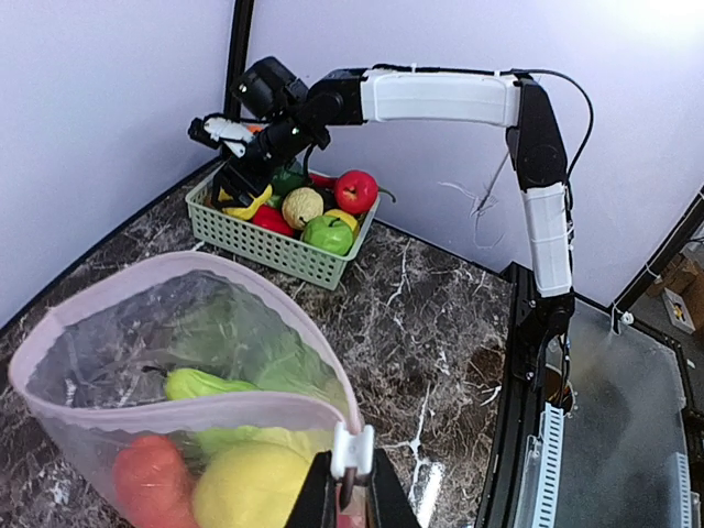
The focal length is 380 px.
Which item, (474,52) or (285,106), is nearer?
(285,106)

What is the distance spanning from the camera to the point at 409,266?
0.699m

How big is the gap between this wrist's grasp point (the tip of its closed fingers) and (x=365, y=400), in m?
0.414

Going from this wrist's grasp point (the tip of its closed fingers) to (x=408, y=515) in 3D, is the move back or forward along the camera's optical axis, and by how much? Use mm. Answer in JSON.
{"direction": "back", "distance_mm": 31}

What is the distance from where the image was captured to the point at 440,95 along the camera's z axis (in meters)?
0.378

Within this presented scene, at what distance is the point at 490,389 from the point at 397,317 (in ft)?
0.624

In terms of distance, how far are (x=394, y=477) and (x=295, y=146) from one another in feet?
1.441

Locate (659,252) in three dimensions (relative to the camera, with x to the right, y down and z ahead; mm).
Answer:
(673, -28, 604)

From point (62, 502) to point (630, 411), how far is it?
0.909 meters

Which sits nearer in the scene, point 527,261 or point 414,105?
point 414,105

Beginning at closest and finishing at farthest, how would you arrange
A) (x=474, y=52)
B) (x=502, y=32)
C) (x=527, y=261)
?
(x=502, y=32) < (x=474, y=52) < (x=527, y=261)

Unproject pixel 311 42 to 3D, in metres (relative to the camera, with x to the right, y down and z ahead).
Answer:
(-0.061, -0.445, 0.662)

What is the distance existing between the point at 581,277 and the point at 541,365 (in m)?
0.292

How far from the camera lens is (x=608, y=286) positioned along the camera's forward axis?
28.04 inches

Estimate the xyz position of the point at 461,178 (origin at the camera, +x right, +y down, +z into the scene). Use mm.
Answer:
(242, -177, 729)

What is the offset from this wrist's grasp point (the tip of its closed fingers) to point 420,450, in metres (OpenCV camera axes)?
(0.099, 0.186, 0.352)

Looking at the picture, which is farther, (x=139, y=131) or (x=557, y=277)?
(x=139, y=131)

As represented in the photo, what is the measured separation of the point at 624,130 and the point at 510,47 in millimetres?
258

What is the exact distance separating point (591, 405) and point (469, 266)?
1.203 ft

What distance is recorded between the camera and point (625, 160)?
0.554 m

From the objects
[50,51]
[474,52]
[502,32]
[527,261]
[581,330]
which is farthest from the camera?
[527,261]

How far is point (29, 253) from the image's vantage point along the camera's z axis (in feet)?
1.456

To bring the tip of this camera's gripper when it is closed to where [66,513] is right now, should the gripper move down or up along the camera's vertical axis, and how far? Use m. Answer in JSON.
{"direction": "down", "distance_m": 0.225}

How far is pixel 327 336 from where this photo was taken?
0.548 meters

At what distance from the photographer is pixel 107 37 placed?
417mm

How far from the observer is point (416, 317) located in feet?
2.007

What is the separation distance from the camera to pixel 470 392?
0.524 m
